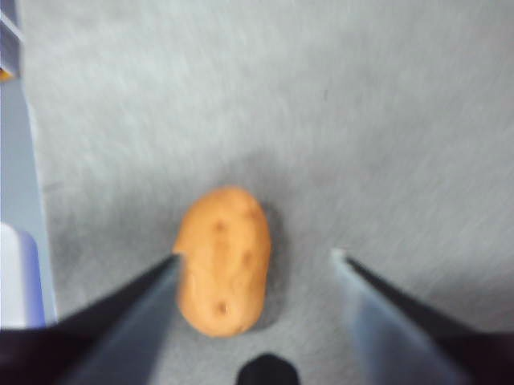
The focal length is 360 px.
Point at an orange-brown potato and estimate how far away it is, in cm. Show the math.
Position in the image: (223, 261)
Opposite edges: (222, 187), (222, 337)
Apparent size = 337 - 187 = 150 px
True size: about 9.0 cm
Distance from the camera = focal length * true size / apparent size = 360 * 9.0 / 150 = 21.6 cm
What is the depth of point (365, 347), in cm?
10.0
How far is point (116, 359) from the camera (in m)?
0.074
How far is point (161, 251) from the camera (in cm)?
26.9
